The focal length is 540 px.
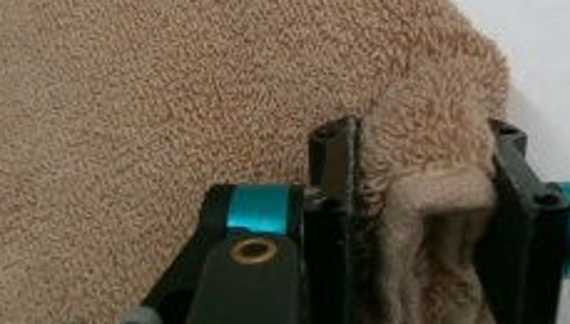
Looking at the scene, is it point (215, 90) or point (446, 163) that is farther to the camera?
point (215, 90)

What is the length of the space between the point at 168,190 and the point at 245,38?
3.5 cm

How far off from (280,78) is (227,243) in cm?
4.3

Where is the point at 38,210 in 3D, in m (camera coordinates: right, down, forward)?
(-0.047, 0.009, 0.111)

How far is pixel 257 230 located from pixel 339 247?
0.013 m

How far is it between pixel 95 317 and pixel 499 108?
0.079 m

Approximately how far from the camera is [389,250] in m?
0.079

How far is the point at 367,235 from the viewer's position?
82mm

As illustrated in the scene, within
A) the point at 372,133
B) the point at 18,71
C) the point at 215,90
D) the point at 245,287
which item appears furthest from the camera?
the point at 18,71

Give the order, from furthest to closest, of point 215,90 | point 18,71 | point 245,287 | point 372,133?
1. point 18,71
2. point 215,90
3. point 372,133
4. point 245,287

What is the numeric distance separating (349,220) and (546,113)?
0.065 m

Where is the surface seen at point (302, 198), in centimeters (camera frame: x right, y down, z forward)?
(0.3, 0.5, 8.1)

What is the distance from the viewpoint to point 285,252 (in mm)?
71

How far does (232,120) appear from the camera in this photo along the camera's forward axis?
0.106 meters

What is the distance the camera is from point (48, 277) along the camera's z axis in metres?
0.104

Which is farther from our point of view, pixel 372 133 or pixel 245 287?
pixel 372 133

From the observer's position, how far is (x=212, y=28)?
119 mm

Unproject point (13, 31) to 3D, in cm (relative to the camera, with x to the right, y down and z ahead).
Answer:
(-6.7, -3.3, 14.4)

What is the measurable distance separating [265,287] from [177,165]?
46mm

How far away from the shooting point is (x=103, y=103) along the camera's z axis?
0.120m

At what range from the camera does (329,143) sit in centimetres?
8.8

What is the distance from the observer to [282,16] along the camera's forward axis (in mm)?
113

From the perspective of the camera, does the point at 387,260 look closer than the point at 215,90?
Yes
